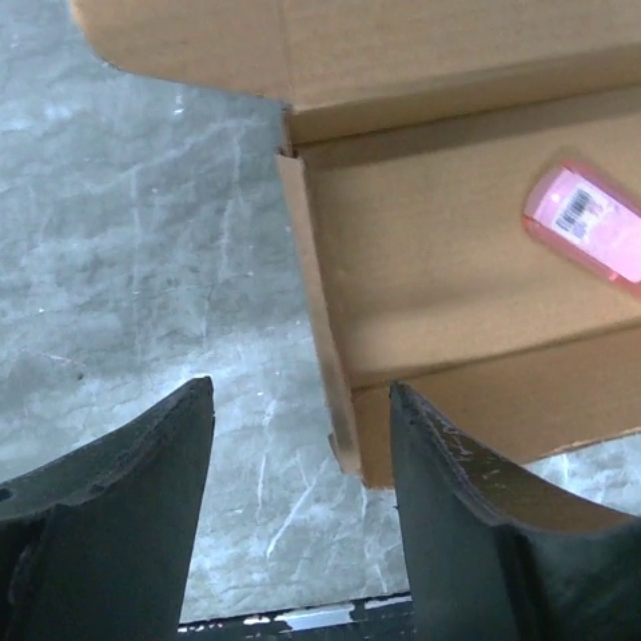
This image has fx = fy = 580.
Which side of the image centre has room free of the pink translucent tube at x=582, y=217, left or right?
left
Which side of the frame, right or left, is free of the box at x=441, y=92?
left
